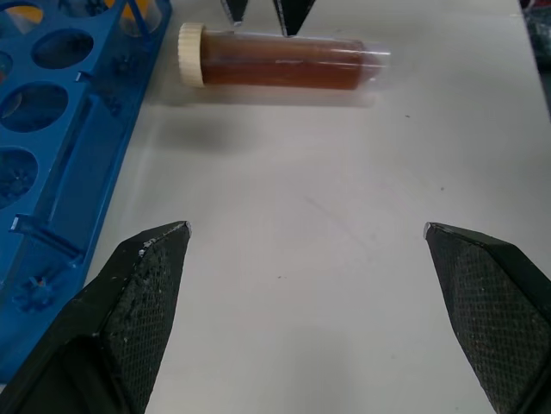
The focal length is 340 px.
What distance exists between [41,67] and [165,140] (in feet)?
0.212

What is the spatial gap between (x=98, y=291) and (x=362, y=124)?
0.558ft

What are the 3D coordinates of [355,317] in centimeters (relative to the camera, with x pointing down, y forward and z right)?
(4.8, 14.8, 3.5)

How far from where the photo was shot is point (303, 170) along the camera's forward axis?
0.182m

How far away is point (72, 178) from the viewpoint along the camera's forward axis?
5.75 inches

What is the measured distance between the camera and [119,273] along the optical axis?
0.066 meters

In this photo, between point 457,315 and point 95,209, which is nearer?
point 457,315

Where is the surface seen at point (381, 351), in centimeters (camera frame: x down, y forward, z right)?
(6.0, 14.0, 4.4)

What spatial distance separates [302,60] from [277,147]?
0.172 ft

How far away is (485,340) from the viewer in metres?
0.074

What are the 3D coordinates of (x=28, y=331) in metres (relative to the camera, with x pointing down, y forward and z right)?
(0.052, 0.139, -0.103)

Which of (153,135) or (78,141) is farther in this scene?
(153,135)

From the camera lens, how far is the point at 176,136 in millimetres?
192

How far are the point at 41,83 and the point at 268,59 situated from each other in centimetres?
11.2

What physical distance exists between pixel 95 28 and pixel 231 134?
84mm

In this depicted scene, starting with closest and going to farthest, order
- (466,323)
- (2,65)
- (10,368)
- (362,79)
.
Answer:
(466,323) → (10,368) → (2,65) → (362,79)

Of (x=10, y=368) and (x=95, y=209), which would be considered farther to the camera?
(x=95, y=209)

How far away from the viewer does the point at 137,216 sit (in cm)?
17.0

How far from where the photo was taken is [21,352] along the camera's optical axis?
0.138m

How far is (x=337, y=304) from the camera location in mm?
151

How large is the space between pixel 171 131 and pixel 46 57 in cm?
6.7

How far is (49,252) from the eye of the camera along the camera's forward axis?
0.138m

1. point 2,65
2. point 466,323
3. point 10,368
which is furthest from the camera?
point 2,65
